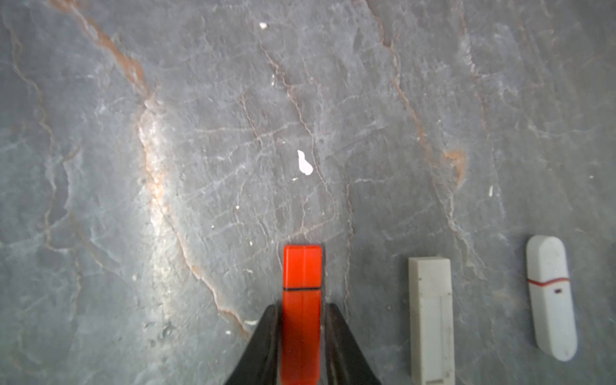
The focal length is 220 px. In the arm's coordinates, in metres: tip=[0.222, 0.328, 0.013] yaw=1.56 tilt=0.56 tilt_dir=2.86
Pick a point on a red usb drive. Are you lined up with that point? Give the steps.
Red usb drive: at (302, 300)
Spot straight below the gripper: (303, 314)
Offset right in the picture ≈ -0.001 m
Offset up in the picture ≈ 0.008 m
Picture right, in the arm's axes = (cos(yaw), sin(yaw)) = (cos(1.56), sin(1.56)) = (0.011, 1.000)
Picture up, in the arm's axes = (-sin(yaw), cos(yaw)) = (-1.000, 0.011)
Move = offset right · picture right + offset up · picture up = -0.001 · (0.011, 1.000) + 0.008 · (-1.000, 0.011) = (-0.008, -0.001) m
Goal = tip + move = (0.222, 0.328) + (-0.008, -0.001) = (0.214, 0.327) m
Distance to move = √((-0.008)² + (-0.001)²) = 0.008 m
Lined up (within 0.02 m)? 0.008 < 0.02, so yes
